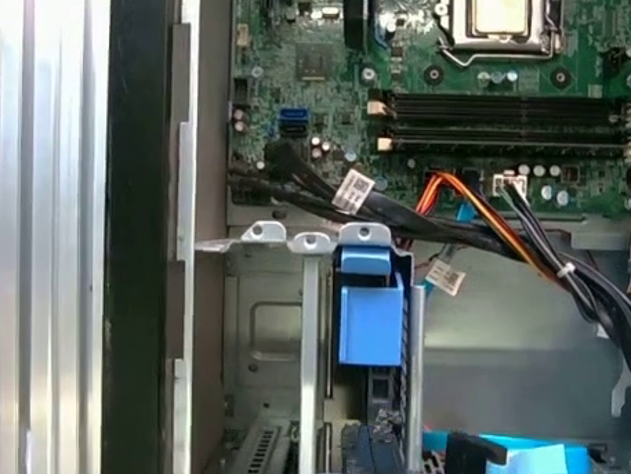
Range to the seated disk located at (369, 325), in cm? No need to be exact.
roughly 18 centimeters
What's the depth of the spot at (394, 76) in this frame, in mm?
roughly 320 millimeters
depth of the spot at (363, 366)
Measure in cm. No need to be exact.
roughly 19 centimeters
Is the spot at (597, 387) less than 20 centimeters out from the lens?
no
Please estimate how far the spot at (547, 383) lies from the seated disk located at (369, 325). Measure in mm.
roughly 206 millimeters
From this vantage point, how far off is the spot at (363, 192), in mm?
roughly 251 millimeters
